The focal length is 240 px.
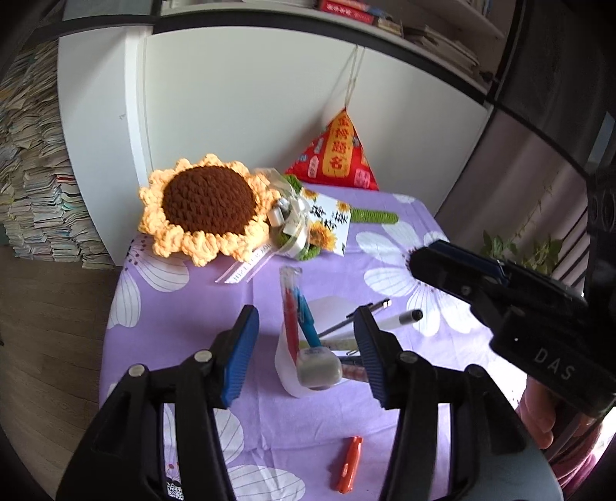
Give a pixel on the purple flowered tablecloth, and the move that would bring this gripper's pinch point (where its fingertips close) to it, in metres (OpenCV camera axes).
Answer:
[184, 308], offset (-0.147, 0.032, 0.115)

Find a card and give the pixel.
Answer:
[330,227]

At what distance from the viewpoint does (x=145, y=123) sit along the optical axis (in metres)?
0.427

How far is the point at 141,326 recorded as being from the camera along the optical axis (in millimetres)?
213

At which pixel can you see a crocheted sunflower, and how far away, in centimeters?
[208, 208], 26.5 centimeters

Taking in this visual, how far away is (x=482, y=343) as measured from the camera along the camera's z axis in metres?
0.291

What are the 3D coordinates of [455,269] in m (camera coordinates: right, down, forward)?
(0.076, 0.009, 0.105)

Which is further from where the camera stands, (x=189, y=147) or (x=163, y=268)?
(x=189, y=147)

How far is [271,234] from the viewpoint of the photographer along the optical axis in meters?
0.329

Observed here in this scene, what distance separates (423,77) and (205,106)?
0.589 metres

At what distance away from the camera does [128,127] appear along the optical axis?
0.372 m

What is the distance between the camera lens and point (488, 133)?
0.632m

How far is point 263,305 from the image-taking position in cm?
27.2

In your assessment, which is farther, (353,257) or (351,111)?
(351,111)

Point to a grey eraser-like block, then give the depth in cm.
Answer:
(317, 365), 10.7 cm

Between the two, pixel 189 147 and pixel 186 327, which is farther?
pixel 189 147

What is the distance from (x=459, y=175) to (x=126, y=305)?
1.070 metres

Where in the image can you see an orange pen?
(348, 463)

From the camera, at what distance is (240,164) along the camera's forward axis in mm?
365

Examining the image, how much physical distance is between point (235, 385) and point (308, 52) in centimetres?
60.4

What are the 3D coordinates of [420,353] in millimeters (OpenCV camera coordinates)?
(148, 135, 268)

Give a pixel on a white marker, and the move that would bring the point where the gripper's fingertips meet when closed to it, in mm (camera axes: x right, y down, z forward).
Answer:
(400, 317), offset (59, 8, 11)

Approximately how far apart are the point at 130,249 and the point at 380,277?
1.237 feet
